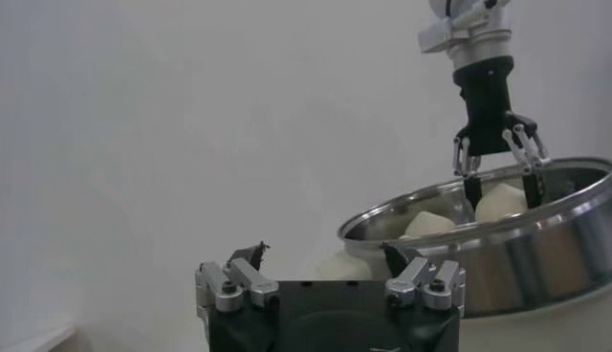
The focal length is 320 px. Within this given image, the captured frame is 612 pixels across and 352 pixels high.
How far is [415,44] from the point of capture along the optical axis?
0.682 m

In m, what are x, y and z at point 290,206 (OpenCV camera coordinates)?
(-0.038, 0.063, 0.688)

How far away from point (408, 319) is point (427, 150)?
612 millimetres

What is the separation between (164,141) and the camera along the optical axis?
66.5cm

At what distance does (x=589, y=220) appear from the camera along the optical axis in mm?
241

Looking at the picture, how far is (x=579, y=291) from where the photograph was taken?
23.7cm

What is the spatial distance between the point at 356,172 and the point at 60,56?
2.175 feet

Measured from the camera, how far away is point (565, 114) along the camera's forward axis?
2.289ft

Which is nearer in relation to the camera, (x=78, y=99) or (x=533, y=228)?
(x=533, y=228)

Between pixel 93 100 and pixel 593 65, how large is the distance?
108.7 centimetres

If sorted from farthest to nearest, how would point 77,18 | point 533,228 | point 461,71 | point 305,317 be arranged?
point 77,18
point 461,71
point 533,228
point 305,317

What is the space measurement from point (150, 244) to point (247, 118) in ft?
1.123

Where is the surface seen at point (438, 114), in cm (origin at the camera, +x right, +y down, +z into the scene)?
(28.9, -13.9, 69.2)

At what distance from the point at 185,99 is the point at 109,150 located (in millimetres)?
195

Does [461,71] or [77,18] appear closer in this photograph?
[461,71]

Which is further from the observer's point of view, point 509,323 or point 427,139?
point 427,139

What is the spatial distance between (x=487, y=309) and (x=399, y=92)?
529 millimetres

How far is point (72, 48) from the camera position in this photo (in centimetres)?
64.4

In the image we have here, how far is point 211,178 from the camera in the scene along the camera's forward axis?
67.5cm

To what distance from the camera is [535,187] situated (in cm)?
35.1

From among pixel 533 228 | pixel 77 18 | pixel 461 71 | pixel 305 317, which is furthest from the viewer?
pixel 77 18

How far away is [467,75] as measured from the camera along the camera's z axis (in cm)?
38.5

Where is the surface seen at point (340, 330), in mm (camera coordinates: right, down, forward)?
(14, 64, 130)
